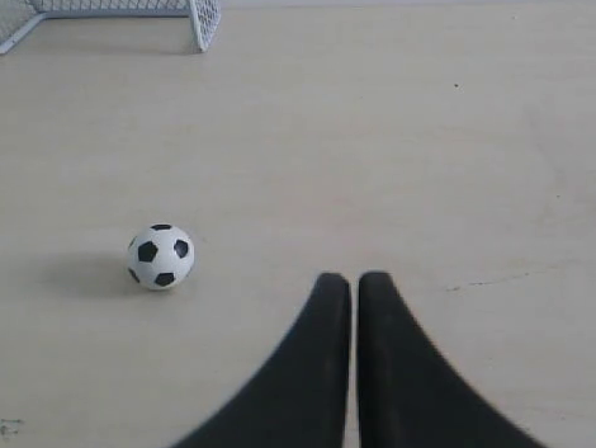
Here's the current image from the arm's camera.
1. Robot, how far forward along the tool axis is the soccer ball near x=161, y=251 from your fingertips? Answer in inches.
7.7
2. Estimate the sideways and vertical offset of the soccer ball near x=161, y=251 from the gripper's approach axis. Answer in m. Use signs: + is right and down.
[-0.104, 0.098]
